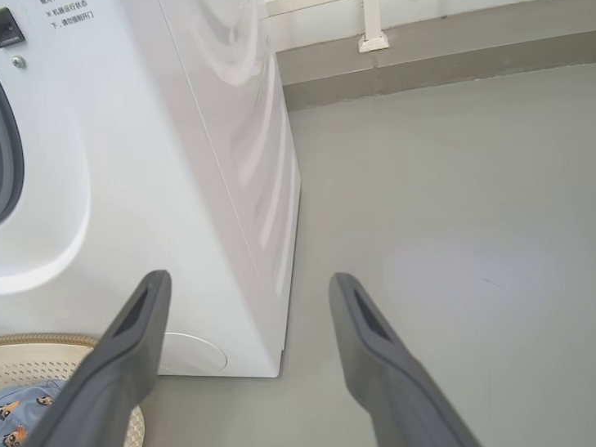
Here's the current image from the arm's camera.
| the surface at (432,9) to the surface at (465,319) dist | 870 millimeters |
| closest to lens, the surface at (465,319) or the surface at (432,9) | the surface at (465,319) |
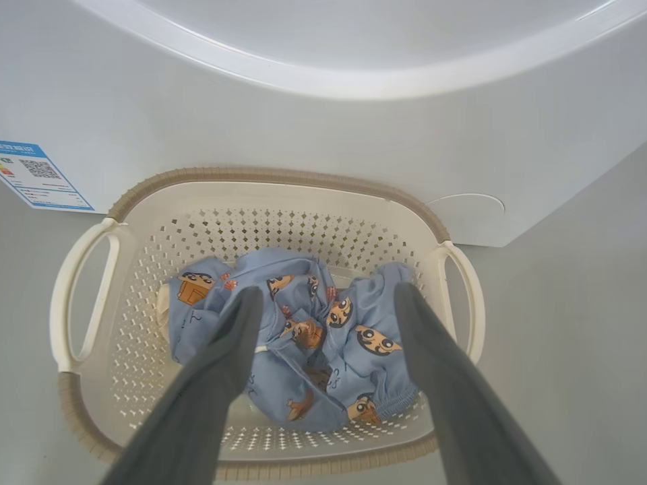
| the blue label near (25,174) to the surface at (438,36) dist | 360 millimeters |
